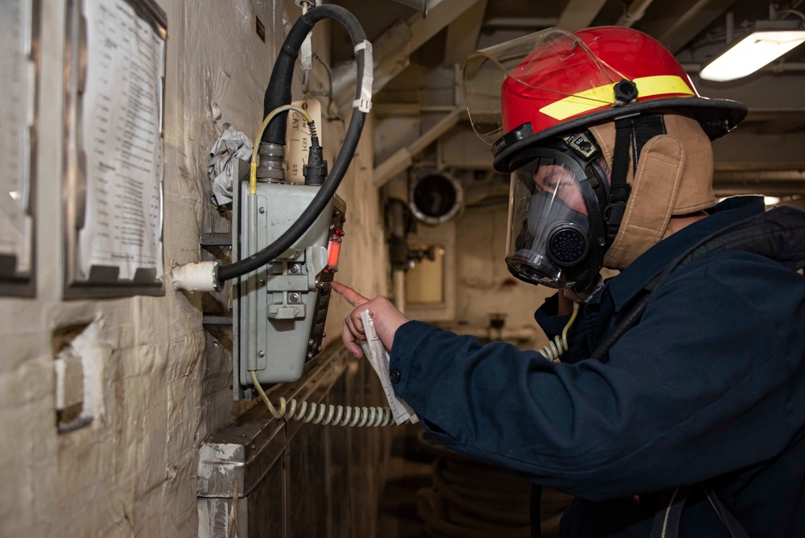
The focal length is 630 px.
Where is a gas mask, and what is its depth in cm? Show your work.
Location: (559, 213)
Opposite edges: (549, 286), (568, 136)
Apparent size = √((568 − 549)² + (286 − 136)²) = 151 px
Actual size ≈ 21.5 cm
Distance = focal length × actual size ÷ apparent size = 630 × 21.5 ÷ 151 = 89.7 cm
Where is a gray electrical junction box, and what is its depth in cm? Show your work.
Location: (282, 282)
Opposite edges: (270, 383), (288, 184)
Apparent size = √((288 − 270)² + (383 − 184)²) = 200 px
Actual size ≈ 25.6 cm
Distance = focal length × actual size ÷ apparent size = 630 × 25.6 ÷ 200 = 80.6 cm
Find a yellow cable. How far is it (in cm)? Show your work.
Location: (324, 411)
Opposite edges: (260, 397), (394, 423)
Apparent size = √((394 − 260)² + (423 − 397)²) = 136 px
Actual size ≈ 20.0 cm
Distance = focal length × actual size ÷ apparent size = 630 × 20.0 ÷ 136 = 92.6 cm
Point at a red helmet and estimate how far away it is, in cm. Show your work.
Location: (577, 87)
Opposite edges: (464, 89), (741, 104)
Apparent size = √((741 − 464)² + (104 − 89)²) = 277 px
Actual size ≈ 41.3 cm
Distance = focal length × actual size ÷ apparent size = 630 × 41.3 ÷ 277 = 93.9 cm
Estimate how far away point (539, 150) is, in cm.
91.3
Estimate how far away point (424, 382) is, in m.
0.73
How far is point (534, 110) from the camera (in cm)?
93.6
